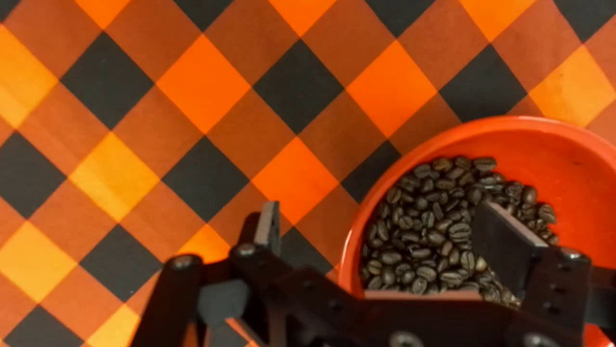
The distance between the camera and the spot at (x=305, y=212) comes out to 23 cm.
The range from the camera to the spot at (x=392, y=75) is 22 cm.
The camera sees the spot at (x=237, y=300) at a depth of 11 cm.
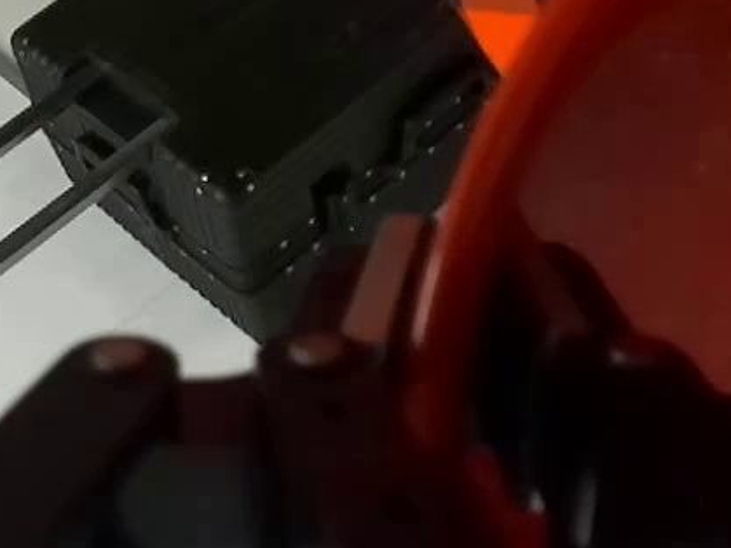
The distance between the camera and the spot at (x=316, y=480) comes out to 11 cm.
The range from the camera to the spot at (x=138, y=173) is 151 cm.
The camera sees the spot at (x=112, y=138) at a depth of 148 cm.
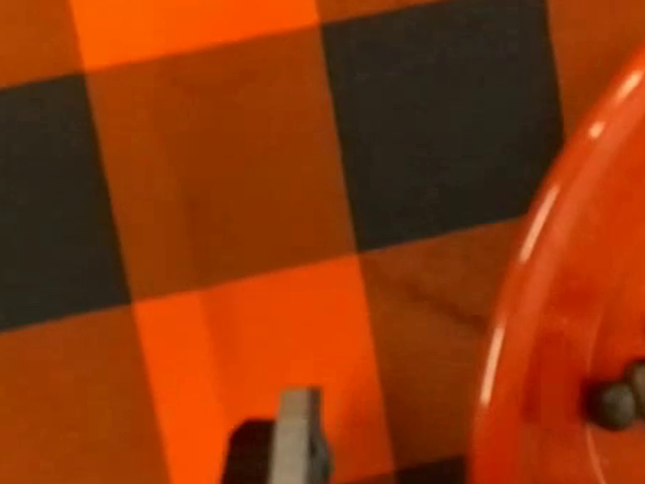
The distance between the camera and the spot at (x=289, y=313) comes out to 19 cm.
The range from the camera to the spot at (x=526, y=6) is 19 cm.
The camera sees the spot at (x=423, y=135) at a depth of 19 cm.
